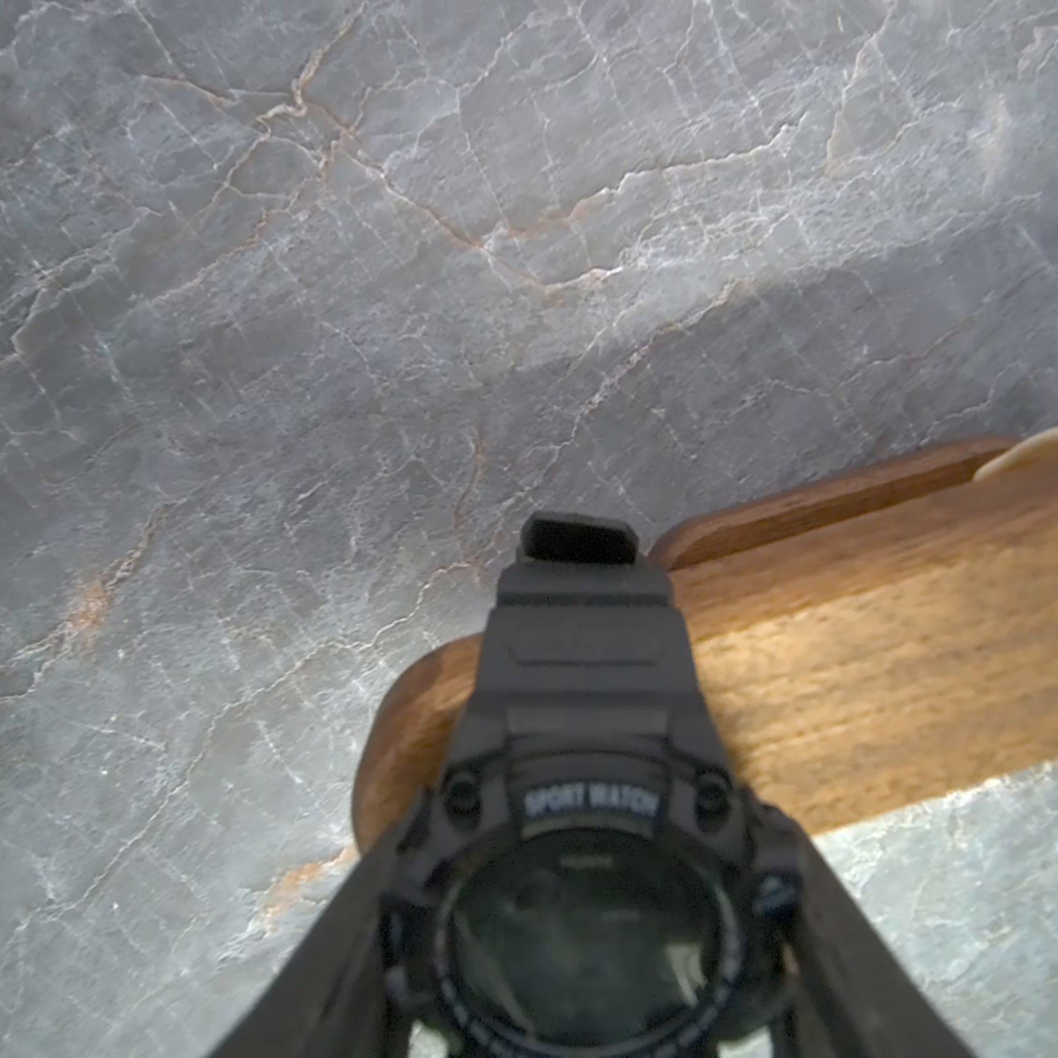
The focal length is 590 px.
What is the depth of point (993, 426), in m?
0.186
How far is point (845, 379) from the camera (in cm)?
18.3
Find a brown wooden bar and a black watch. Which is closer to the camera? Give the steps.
Brown wooden bar: pixel (909, 611), depth ≈ 10.0 cm
Black watch: pixel (603, 791), depth ≈ 7.2 cm
Comparison: 7.2 < 10.0
Closer to the camera: black watch
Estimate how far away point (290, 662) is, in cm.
18.1
